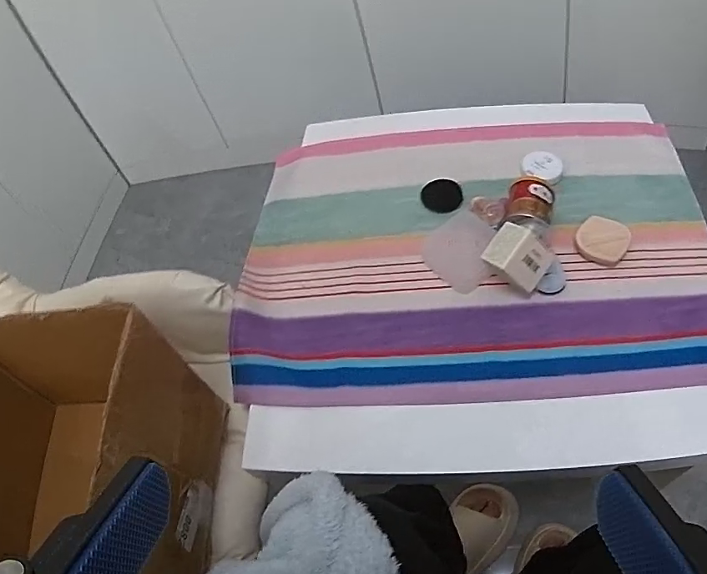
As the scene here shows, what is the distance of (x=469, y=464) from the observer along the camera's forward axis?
461 millimetres

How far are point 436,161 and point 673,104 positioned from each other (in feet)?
2.929

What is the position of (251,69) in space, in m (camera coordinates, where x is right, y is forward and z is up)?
(-0.261, 1.209, 0.555)

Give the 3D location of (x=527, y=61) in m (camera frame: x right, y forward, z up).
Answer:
(0.408, 1.104, 0.553)

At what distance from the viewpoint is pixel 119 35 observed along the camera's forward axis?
3.663 feet

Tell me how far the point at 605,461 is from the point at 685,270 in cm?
25.9

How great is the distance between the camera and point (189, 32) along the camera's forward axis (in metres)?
1.115

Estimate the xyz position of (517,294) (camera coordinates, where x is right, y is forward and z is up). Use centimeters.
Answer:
(18.2, 55.1, -0.6)

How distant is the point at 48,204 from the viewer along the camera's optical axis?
130.9cm

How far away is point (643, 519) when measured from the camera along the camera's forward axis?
0.263ft

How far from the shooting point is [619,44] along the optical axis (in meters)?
1.007

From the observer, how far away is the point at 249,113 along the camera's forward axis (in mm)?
1328

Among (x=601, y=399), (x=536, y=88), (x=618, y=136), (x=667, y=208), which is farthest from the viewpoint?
(x=536, y=88)

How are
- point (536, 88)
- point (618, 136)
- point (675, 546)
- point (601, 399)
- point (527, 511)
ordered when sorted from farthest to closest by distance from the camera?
point (536, 88)
point (527, 511)
point (618, 136)
point (601, 399)
point (675, 546)

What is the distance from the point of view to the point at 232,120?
4.450 ft

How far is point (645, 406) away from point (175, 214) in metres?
1.382

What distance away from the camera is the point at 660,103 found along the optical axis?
1.118 meters

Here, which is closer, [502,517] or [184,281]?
[184,281]

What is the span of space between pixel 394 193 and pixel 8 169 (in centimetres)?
112.7

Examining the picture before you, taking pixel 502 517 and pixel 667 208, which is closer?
pixel 667 208

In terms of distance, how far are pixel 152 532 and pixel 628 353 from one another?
0.511 meters

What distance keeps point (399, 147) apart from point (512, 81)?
24.63 inches

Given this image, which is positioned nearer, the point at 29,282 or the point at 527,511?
the point at 527,511
